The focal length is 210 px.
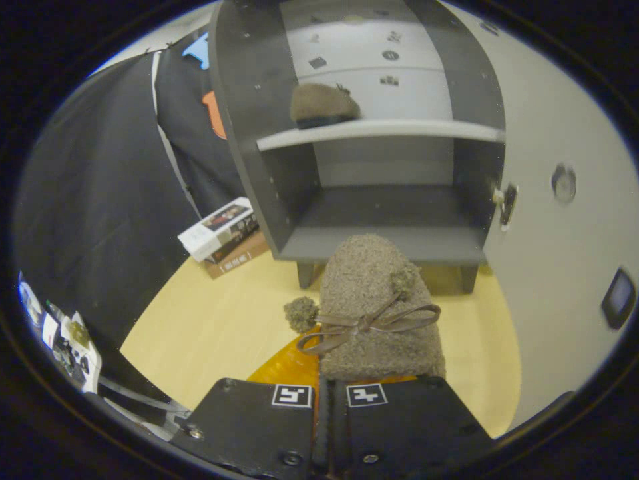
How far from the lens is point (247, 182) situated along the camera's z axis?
0.967 ft

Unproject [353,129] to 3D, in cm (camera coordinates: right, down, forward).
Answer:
(4.4, -16.9, 24.8)

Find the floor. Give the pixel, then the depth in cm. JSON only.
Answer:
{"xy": [213, 320], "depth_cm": 42.3}

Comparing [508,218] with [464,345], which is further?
[464,345]

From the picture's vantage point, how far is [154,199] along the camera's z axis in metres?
0.762

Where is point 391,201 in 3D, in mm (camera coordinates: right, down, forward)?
(166, -102, 471)

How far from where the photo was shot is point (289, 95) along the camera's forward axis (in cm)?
34.1

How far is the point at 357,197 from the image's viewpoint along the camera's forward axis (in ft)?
1.691

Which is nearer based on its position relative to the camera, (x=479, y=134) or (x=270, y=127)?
(x=479, y=134)

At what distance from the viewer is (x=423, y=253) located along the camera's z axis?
31.6cm

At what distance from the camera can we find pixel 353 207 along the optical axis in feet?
1.572

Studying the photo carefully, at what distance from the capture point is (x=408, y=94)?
340 mm

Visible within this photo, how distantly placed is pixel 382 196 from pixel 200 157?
794 mm

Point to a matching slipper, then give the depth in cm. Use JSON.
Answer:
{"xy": [323, 105], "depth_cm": 25.2}

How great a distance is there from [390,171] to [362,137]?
4.97 inches

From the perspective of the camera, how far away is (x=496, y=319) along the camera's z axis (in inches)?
10.90

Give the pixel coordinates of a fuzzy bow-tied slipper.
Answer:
[377, 306]

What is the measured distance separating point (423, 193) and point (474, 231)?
191mm

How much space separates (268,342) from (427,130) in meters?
0.483

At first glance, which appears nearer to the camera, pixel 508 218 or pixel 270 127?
pixel 508 218
